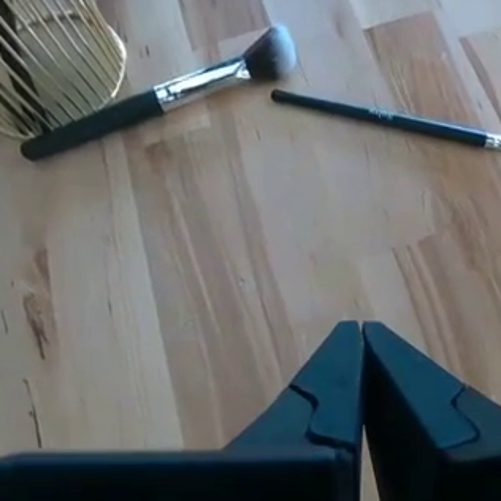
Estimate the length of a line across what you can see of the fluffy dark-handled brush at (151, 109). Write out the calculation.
Physical span ~ 12.3 cm
Endpoints: (66, 150), (293, 44)
Apparent span = sqrt((293 - 66)**2 + (150 - 44)**2) = 251 px
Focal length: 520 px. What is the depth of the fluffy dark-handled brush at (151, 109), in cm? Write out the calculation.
Distance from the camera = focal length * physical span / apparent span = 520 * 12.3 / 251 = 25.5 cm
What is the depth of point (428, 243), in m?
0.23
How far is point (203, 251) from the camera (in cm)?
23.0
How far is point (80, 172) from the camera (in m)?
0.25
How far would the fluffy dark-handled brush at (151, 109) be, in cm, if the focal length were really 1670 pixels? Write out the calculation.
Distance from the camera = focal length * physical span / apparent span = 1670 * 12.3 / 251 = 81.8 cm
